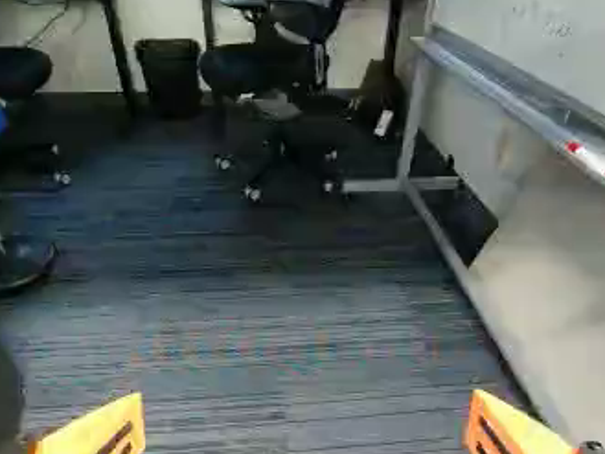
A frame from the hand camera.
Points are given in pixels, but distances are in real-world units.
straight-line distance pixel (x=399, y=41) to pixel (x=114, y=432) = 3.13 m
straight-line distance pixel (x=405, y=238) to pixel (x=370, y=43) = 1.75 m
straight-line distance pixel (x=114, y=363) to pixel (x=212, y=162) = 1.39 m
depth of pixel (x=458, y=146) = 2.15 m
